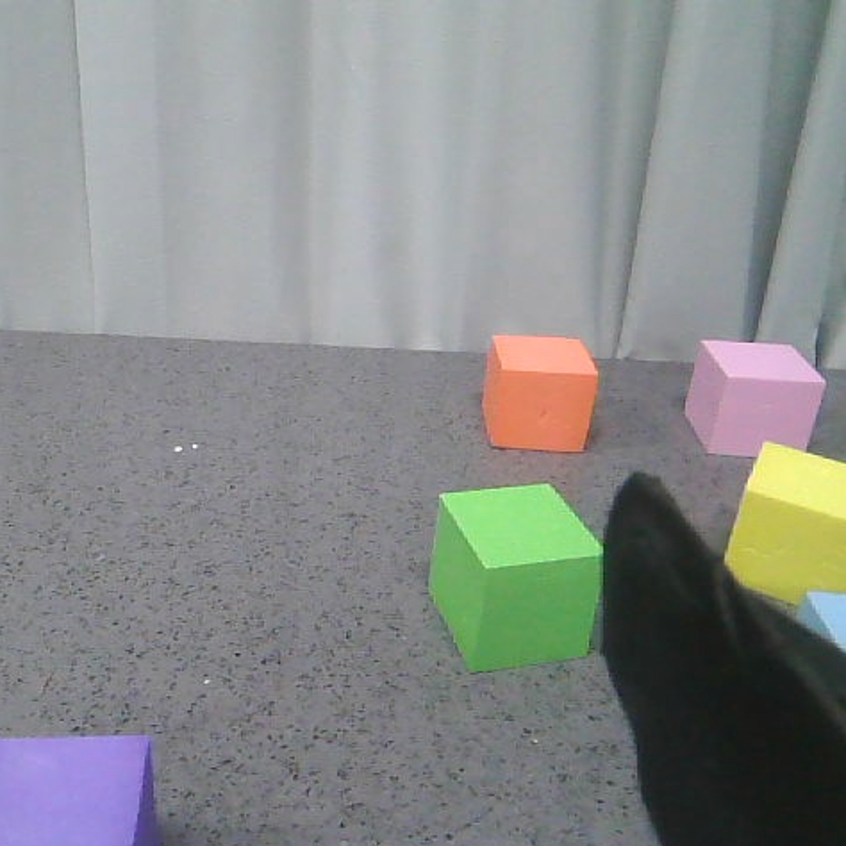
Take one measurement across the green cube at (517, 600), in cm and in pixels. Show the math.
Physical span ≈ 8.4 cm
Endpoints: (509, 488), (523, 664)
Span in the image = √((523 − 509)² + (664 − 488)²) = 177 px
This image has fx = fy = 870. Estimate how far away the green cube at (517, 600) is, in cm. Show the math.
Distance from the camera = focal length × physical span ÷ span in the image = 870 × 8.4 ÷ 177 = 41.3 cm
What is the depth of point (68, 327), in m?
0.759
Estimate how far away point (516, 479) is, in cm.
56.9
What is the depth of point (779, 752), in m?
0.071
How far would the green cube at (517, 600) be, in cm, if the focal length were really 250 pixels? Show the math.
Distance from the camera = focal length × physical span ÷ span in the image = 250 × 8.4 ÷ 177 = 11.9 cm
